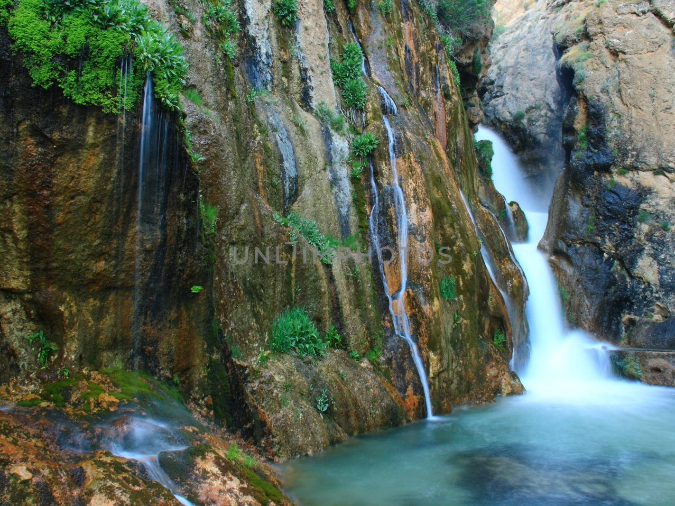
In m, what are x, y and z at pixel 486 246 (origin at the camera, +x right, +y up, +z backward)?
(3.64, 0.15, -13.50)

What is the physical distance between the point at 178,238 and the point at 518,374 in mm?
9235

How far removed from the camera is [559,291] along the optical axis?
54.5 ft

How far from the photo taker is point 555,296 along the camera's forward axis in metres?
16.4

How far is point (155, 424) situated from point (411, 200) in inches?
276

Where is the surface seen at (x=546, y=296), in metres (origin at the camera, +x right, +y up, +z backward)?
(6.12, -1.26, -16.16)

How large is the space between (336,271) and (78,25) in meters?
5.35

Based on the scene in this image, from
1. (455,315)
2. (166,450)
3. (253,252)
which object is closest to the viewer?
(166,450)

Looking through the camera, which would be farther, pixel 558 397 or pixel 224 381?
pixel 558 397

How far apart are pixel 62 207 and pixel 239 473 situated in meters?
3.16

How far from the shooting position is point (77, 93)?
552 centimetres

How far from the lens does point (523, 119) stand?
24.5 metres

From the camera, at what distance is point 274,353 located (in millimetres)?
7955

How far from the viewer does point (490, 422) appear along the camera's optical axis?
30.3 ft

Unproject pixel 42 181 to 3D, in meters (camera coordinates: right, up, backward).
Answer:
(-2.88, 0.70, -5.41)

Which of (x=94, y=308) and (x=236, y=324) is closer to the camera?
(x=94, y=308)

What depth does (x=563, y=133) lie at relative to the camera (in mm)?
18358

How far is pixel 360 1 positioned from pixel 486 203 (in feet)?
24.0

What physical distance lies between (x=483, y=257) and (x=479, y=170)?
837 cm

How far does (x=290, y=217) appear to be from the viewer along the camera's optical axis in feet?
30.8

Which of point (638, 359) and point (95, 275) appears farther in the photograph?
point (638, 359)

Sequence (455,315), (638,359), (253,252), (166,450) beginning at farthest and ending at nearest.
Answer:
(638,359) > (455,315) > (253,252) > (166,450)

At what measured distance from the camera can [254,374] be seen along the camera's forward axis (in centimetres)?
734
